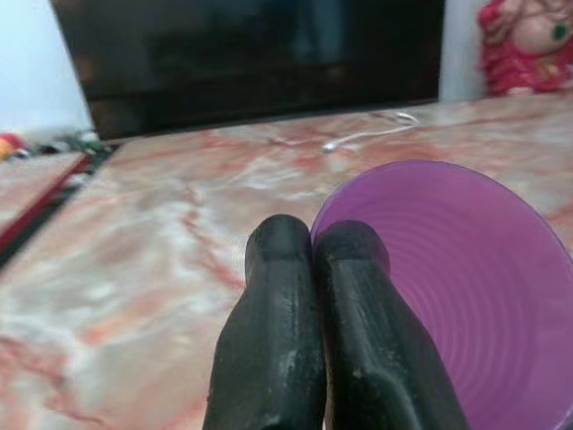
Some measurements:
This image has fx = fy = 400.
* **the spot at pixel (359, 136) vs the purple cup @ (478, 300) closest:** The purple cup @ (478, 300).
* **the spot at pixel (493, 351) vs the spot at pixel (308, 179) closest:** The spot at pixel (493, 351).
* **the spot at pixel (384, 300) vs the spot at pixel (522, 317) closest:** The spot at pixel (384, 300).
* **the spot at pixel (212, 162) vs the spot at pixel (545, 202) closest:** The spot at pixel (545, 202).
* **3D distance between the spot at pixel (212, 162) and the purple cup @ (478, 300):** 55.0 cm.
